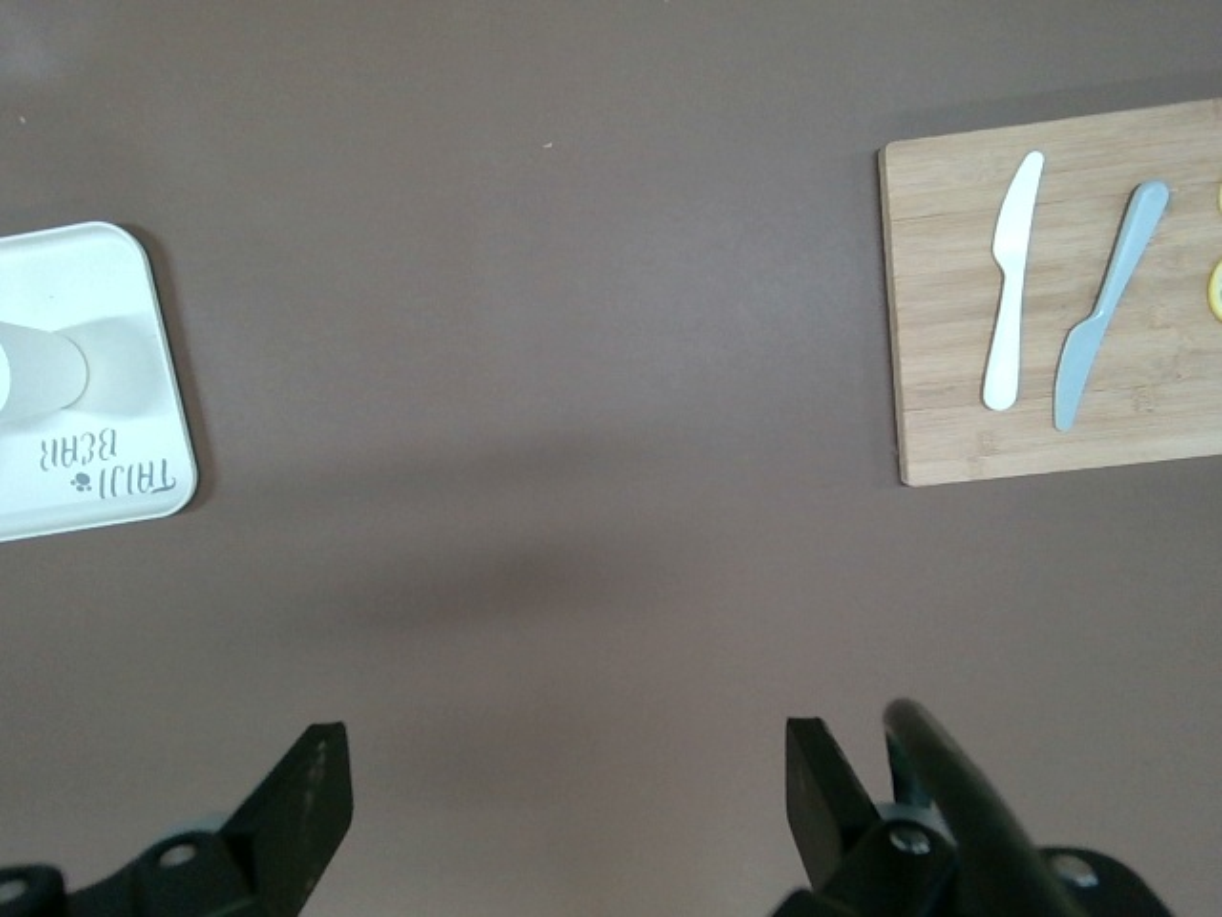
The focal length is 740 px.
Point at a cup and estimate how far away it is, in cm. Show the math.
Pixel: (44, 373)
Edge pixels: (43, 331), (43, 413)
Size in the image = 413 - 331 = 82 px
Physical size ≈ 5.8 cm
Depth = focal length × physical size / size in the image = 740 × 5.8 / 82 = 52.3 cm
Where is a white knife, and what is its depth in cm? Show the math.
Pixel: (1012, 239)
Edge pixels: (995, 409), (1023, 159)
Size in the image = √((1023 - 995)² + (409 - 159)²) = 252 px
Physical size ≈ 16.8 cm
Depth = focal length × physical size / size in the image = 740 × 16.8 / 252 = 49.3 cm
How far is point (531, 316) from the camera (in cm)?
53.5
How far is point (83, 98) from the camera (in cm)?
52.9
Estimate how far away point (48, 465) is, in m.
0.565
